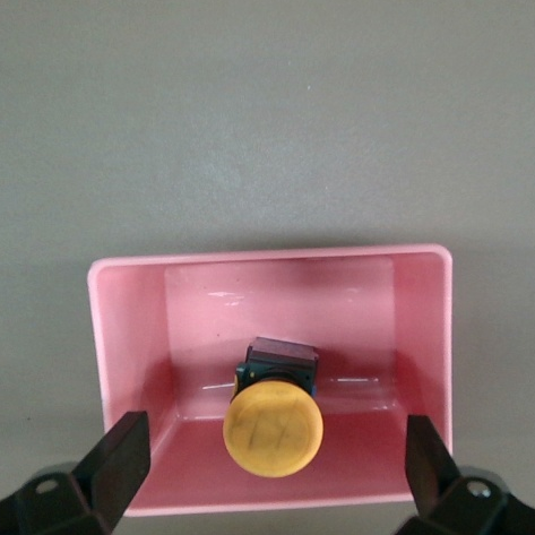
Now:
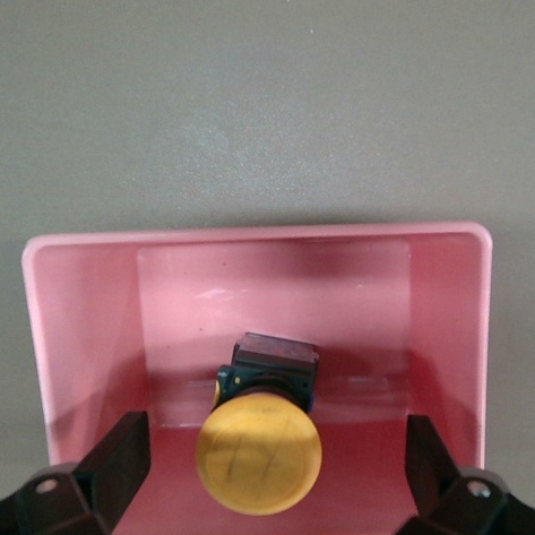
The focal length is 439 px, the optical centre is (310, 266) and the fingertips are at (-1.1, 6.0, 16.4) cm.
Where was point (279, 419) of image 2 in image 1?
[289, 399]
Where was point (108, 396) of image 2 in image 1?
[144, 392]
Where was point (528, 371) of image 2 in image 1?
[495, 369]
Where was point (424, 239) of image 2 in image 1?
[402, 257]
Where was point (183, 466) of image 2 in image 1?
[203, 449]
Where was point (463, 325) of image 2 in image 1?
[433, 327]
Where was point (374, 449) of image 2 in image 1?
[367, 434]
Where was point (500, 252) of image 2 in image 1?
[469, 267]
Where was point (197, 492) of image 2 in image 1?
[218, 469]
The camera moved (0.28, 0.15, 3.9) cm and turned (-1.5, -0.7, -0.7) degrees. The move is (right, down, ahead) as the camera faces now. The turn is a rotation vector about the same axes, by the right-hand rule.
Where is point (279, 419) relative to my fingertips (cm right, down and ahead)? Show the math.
In image 1: (289, 399)
Lens distortion: small
Without the rotation = (289, 399) rotated by (1.5, 0.7, 0.7) degrees = (293, 386)
Shift in y = 386 - 419 = -33 px
Pixels from centre = 386 - 266 = 120 px
Depth = (focal length * move down - pixels from centre * move ahead) / shift = (439 * 0.15 - 120 * 3.9) / (-33) = (65.85 - 468) / (-33) = -402.15 / (-33) = 12.2 cm
Right of the camera = (x - centre x) * depth / focal length = (279 - 310) * 12.2 / 439 = -0.9 cm
Down from the camera = (y - centre y) * depth / focal length = (419 - 266) * 12.2 / 439 = 4.3 cm
Offset = (right, down, depth) - fingertips = (-0.9, 4.3, 12.2) - (-1.1, 6.0, 16.4) = (0.2, -1.7, -4.2) cm
Between the fingers? no
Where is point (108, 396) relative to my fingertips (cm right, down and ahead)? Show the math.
In image 1: (144, 392)
Lens distortion: small
Without the rotation = (144, 392) rotated by (1.5, 0.7, 0.7) degrees = (150, 377)
Shift in x = 150 - 108 = 42 px
Pixels from centre = 150 - 310 = -160 px
Depth = (focal length * move right - pixels from centre * move ahead) / shift = (439 * 0.28 - (-160) * 3.9) / 42 = (122.92 - (-624)) / 42 = 746.92 / 42 = 17.8 cm
Right of the camera = (x - centre x) * depth / focal length = (108 - 310) * 17.8 / 439 = -8.2 cm
Down from the camera = (y - centre y) * depth / focal length = (396 - 266) * 17.8 / 439 = 5.3 cm
Offset = (right, down, depth) - fingertips = (-8.2, 5.3, 17.8) - (-1.1, 6.0, 16.4) = (-7.1, -0.7, 1.4) cm
Between the fingers? no
